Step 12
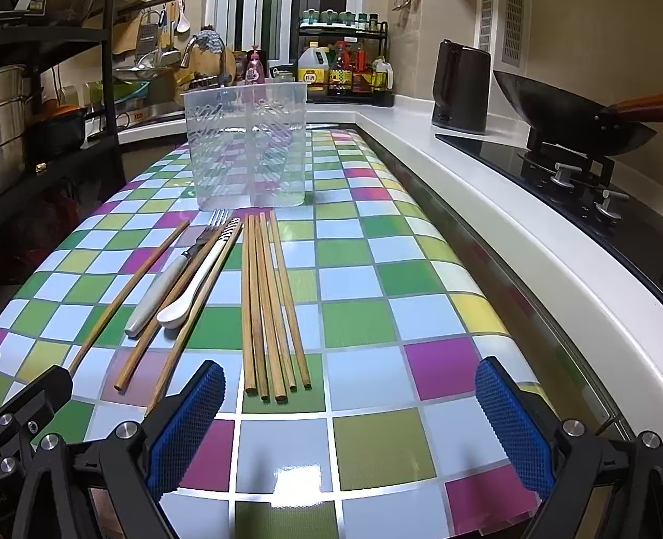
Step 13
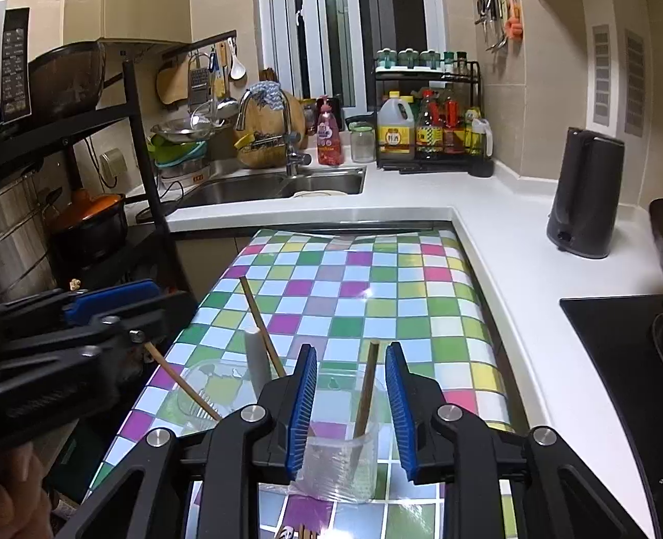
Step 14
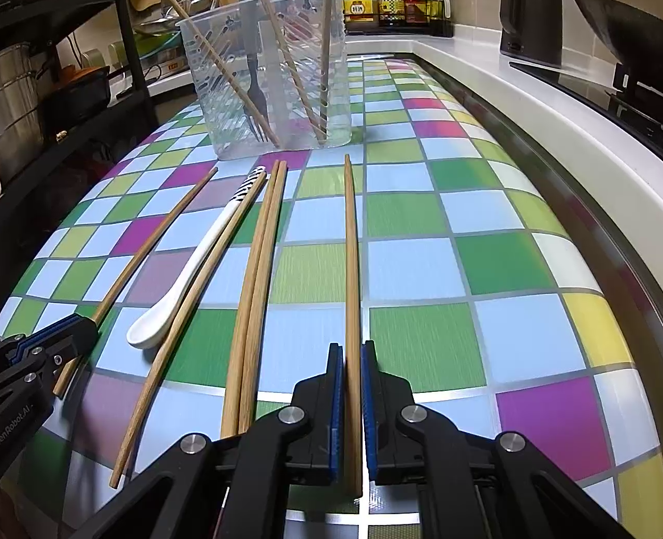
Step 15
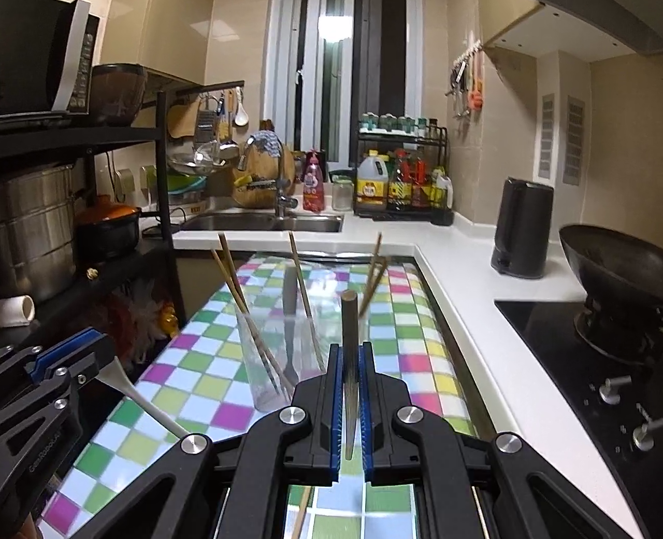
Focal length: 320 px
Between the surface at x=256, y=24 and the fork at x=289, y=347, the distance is 1.62 m.
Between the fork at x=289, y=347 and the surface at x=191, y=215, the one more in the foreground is the fork at x=289, y=347.
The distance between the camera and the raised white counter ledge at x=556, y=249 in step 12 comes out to 0.21 m.
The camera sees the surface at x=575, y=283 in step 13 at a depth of 0.42 m.
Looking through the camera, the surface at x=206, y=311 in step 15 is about 0.63 m away.
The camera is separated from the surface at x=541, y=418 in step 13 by 0.25 m.
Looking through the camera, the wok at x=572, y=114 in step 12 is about 0.34 m away.
